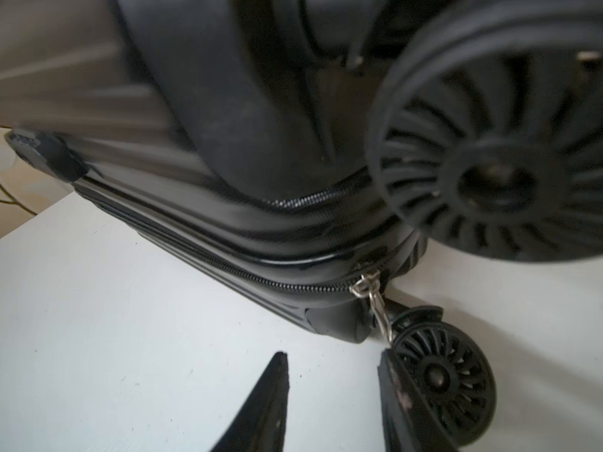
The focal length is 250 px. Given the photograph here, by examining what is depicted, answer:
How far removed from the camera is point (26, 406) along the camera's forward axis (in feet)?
0.81

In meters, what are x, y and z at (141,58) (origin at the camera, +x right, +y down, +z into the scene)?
(-0.038, -0.038, 0.065)

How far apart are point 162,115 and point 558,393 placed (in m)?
0.23

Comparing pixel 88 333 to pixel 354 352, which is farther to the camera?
pixel 88 333

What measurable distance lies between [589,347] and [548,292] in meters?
0.04

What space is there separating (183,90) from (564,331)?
235 mm

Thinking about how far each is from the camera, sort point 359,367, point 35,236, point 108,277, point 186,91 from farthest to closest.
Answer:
point 35,236 → point 108,277 → point 359,367 → point 186,91

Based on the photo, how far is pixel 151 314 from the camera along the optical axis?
0.27m

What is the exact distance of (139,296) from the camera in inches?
11.58

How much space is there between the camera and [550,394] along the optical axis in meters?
0.13

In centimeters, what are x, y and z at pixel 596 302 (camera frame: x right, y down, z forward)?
(19.8, 4.8, 15.1)

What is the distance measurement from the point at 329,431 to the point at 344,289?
10.7 centimetres

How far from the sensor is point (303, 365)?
19.0 centimetres

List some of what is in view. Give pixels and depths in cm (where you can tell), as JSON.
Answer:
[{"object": "zippers", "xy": [244, 273]}, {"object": "small wheel", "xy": [445, 377], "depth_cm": 12.4}]

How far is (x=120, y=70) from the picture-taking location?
0.07 metres

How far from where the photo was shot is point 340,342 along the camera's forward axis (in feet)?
0.63

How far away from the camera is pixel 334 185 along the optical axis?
0.08 metres

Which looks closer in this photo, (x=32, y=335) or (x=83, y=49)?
(x=83, y=49)
